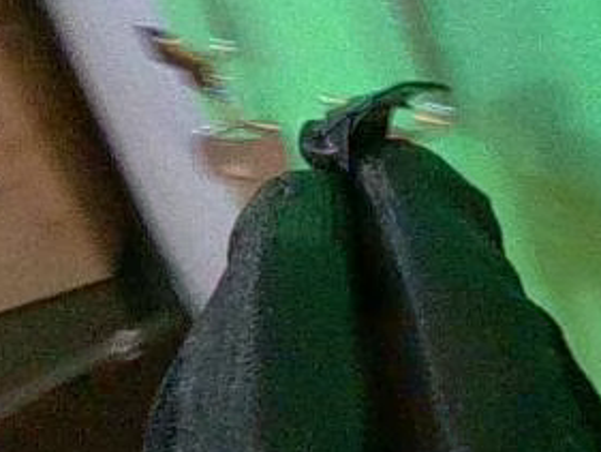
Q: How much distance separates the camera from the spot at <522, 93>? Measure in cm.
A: 11.2 cm
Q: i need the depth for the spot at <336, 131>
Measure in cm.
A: 10.2 cm
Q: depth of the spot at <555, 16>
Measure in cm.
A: 9.9 cm
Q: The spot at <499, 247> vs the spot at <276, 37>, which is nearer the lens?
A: The spot at <499, 247>
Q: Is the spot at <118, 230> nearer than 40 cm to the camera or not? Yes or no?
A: No
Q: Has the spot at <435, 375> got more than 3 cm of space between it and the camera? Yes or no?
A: Yes
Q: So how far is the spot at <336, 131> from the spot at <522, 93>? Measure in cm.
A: 2.7 cm
